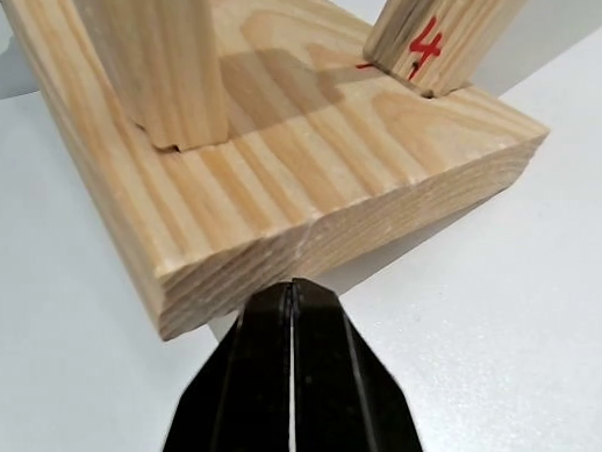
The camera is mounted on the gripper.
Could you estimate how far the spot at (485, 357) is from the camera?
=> Approx. 4.7 in.
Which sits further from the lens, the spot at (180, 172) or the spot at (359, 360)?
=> The spot at (180, 172).
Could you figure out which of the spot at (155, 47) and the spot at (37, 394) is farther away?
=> The spot at (37, 394).
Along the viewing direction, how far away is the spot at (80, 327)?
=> Approx. 6.3 in.
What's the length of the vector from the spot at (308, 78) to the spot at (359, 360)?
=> Approx. 3.9 in.
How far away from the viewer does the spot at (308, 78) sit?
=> Approx. 5.1 in.
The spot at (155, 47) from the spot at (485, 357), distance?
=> Approx. 5.2 in.
